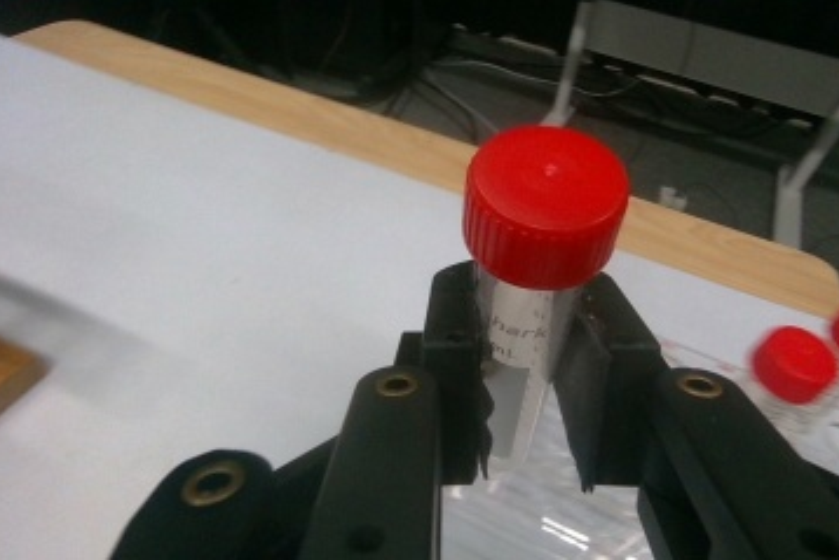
If the red cap near (x=547, y=181) rolls and bumps the red-capped test tube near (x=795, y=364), does the red-capped test tube get pushed left or right as the camera sees it?
Answer: Right
Camera's view: is rightward or leftward the way to push the red-capped test tube so it ends up touching the red cap near (x=547, y=181)?
Answer: Leftward
If a depth image from this camera shows near things brighter, would the red-capped test tube appear darker than the red cap near (x=547, y=181)?
Answer: Yes
Suppose the image is a map with north at the bottom. Is the red cap near (x=547, y=181) north of the red-capped test tube?
Answer: No
Towing the red cap near (x=547, y=181) and the red-capped test tube away from the lens together, is the red cap near (x=547, y=181) the trailing one?
Answer: Yes
